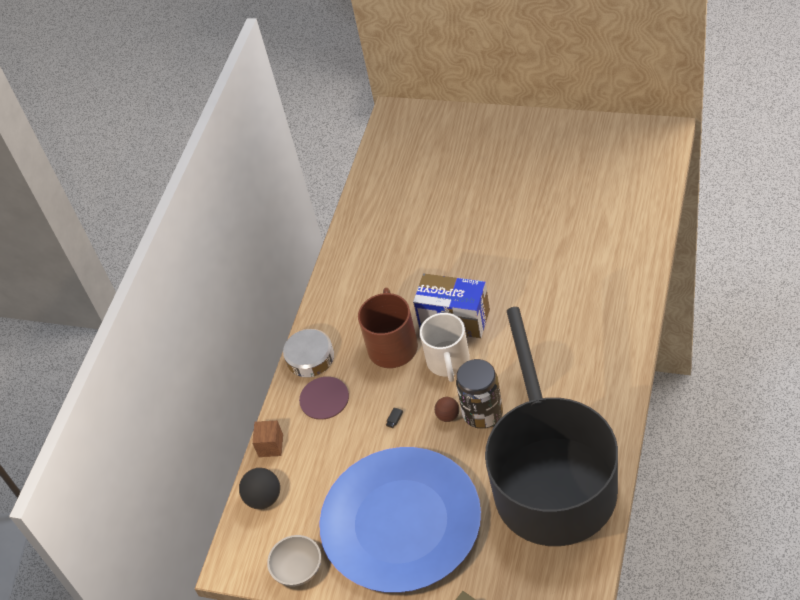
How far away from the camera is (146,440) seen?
2.352 meters

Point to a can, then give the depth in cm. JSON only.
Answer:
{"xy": [308, 353], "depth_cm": 225.6}

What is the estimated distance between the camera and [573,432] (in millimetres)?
2087

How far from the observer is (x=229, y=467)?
274.2cm

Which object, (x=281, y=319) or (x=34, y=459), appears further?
(x=34, y=459)

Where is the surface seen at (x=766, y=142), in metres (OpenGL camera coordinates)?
(1.010, 0.434, -3.609)

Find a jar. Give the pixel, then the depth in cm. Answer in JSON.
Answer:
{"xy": [479, 393], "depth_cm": 206.8}

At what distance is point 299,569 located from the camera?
80.18 inches

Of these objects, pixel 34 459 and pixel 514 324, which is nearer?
pixel 514 324

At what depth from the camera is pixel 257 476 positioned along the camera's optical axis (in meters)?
2.079

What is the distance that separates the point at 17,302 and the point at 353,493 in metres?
1.760

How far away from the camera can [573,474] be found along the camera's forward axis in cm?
206.8

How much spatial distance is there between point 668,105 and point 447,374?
28.25 inches

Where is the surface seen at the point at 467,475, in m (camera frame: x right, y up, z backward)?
(0.107, -0.279, -2.080)

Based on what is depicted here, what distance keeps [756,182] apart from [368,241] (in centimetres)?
150.3

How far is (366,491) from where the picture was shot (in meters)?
2.103

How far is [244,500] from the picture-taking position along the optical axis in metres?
2.086

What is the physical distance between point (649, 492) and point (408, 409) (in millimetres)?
1013

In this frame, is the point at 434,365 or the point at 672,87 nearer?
the point at 434,365
